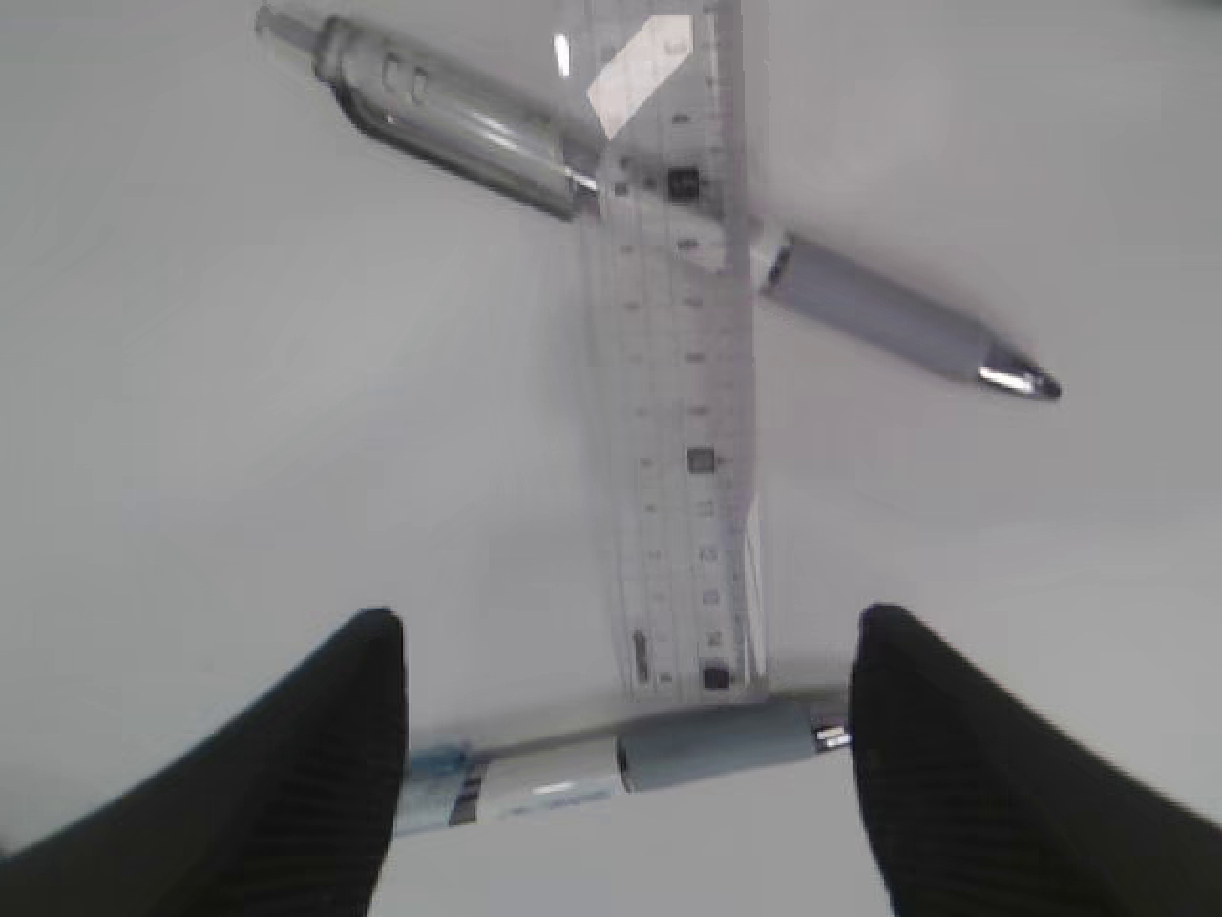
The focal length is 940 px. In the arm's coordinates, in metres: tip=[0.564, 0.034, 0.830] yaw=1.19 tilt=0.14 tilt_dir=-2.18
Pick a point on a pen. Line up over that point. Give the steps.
Pen: at (413, 100)
Going straight down, the gripper lands at: (670, 495)
Offset right in the image ≈ -0.043 m
Offset up in the image ≈ 0.069 m
Image right, in the arm's axes = (cos(yaw), sin(yaw)) = (cos(1.19), sin(1.19)) = (0.372, 0.928)
Image up, in the arm's axes = (-sin(yaw), cos(yaw)) = (-0.928, 0.372)
Move = offset right × image right + offset up × image up = -0.043 × (0.372, 0.928) + 0.069 × (-0.928, 0.372) = (-0.080, -0.014) m
Goal = tip + move = (0.564, 0.034) + (-0.080, -0.014) = (0.484, 0.020) m
Length of the move = √((-0.080)² + (-0.014)²) = 0.081 m
Lined up already (within 0.02 m)? 0.081 ≥ 0.02, so no
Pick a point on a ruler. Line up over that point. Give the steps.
Ruler: at (655, 67)
Going straight down, the gripper lands at: (670, 495)
Offset right in the image ≈ -0.004 m
Offset up in the image ≈ 0.075 m
Image right, in the arm's axes = (cos(yaw), sin(yaw)) = (cos(1.19), sin(1.19)) = (0.372, 0.928)
Image up, in the arm's axes = (-sin(yaw), cos(yaw)) = (-0.928, 0.372)
Move = offset right × image right + offset up × image up = -0.004 × (0.372, 0.928) + 0.075 × (-0.928, 0.372) = (-0.071, 0.024) m
Goal = tip + move = (0.564, 0.034) + (-0.071, 0.024) = (0.493, 0.058) m
Length of the move = √((-0.071)² + 0.024²) = 0.075 m
Lined up already (within 0.02 m)? 0.075 ≥ 0.02, so no
